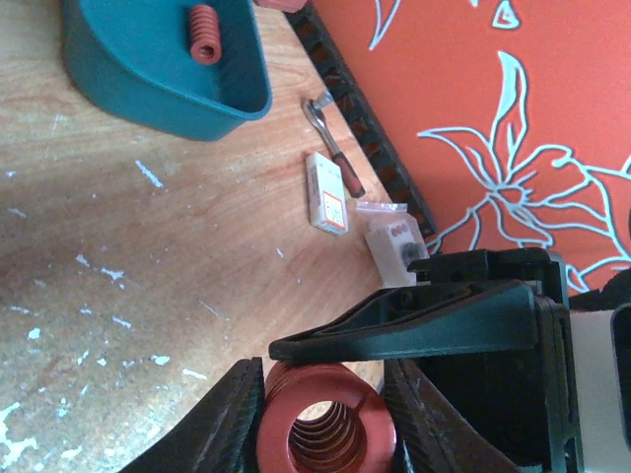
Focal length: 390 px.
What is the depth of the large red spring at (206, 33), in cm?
37.7
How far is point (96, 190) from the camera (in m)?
0.268
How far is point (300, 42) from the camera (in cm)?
59.5
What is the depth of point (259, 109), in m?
0.341
